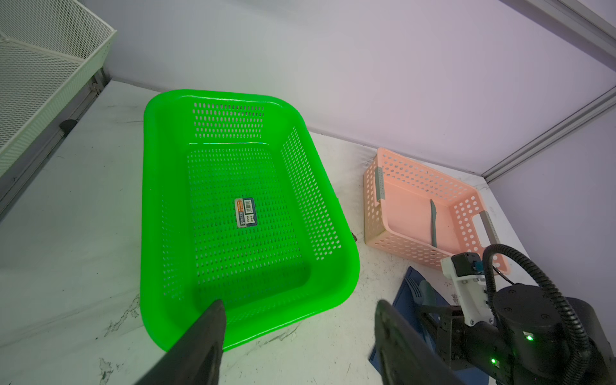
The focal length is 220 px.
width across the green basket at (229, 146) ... 26.8 cm
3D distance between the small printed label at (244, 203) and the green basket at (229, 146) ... 13.1 cm
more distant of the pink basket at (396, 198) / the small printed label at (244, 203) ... the pink basket
